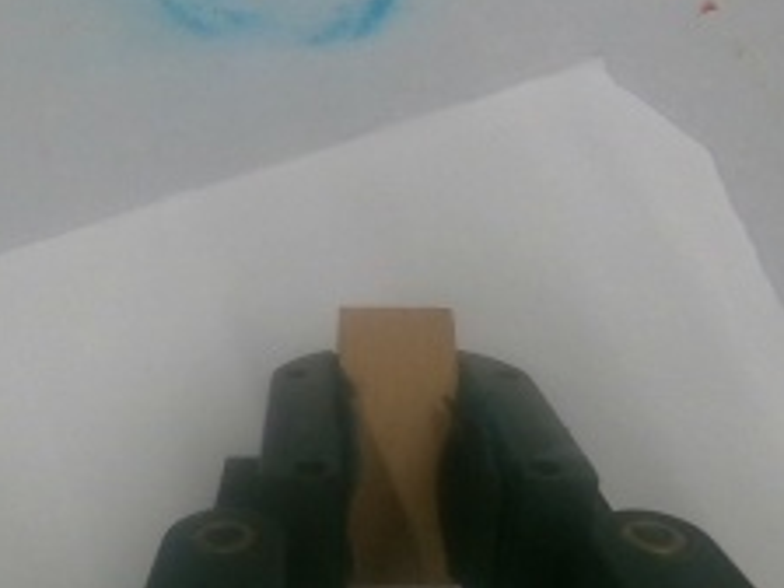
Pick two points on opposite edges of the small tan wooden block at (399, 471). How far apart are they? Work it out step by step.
True size ≈ 3.5 cm
Opposite edges: (399, 309), (399, 586)
Apparent size = 586 - 309 = 277 px
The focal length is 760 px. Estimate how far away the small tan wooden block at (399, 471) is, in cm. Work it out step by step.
Distance from the camera = focal length × true size / apparent size = 760 × 3.5 / 277 = 9.6 cm
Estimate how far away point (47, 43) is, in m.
0.136
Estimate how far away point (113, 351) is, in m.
0.118
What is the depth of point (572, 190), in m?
0.132
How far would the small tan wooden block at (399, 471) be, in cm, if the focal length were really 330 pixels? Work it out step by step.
Distance from the camera = focal length × true size / apparent size = 330 × 3.5 / 277 = 4.2 cm
